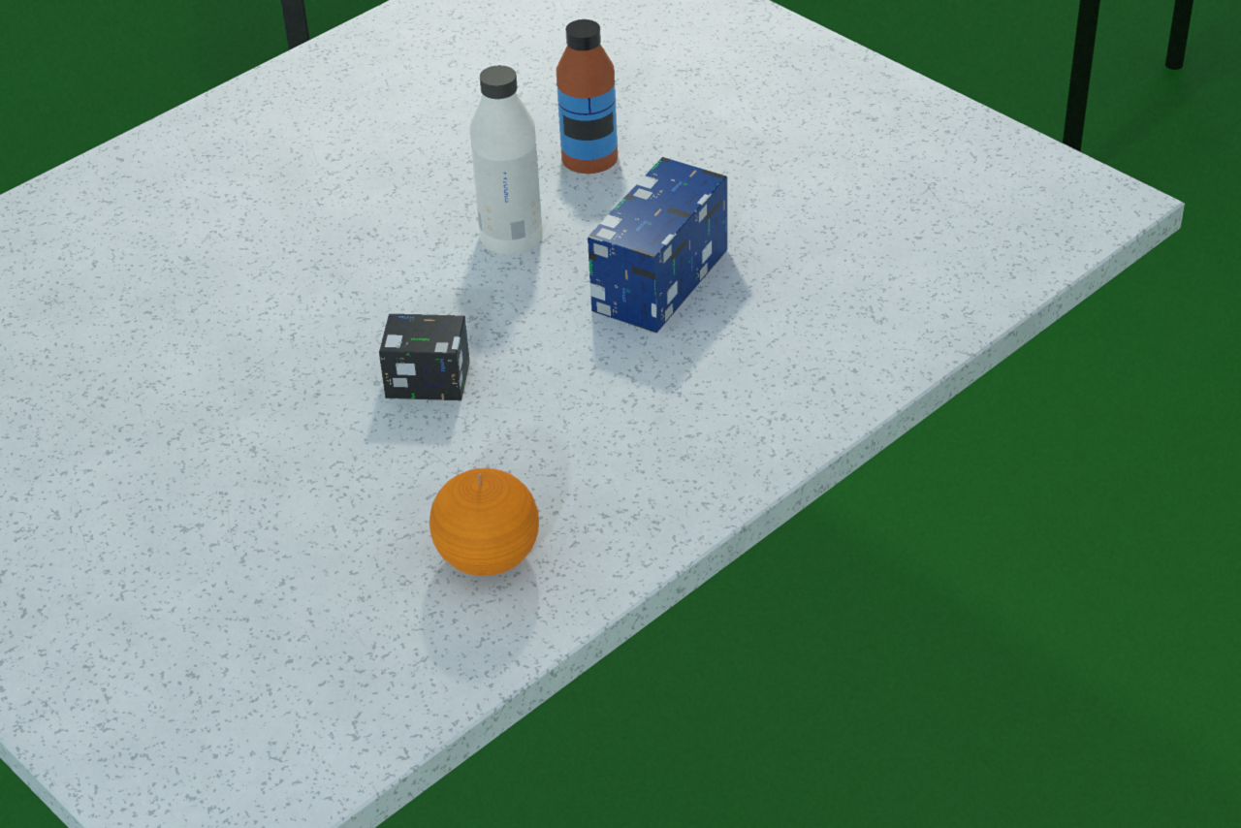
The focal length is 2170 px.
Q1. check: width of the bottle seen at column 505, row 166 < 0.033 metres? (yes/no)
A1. no

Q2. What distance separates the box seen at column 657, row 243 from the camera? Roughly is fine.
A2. 1.7 metres

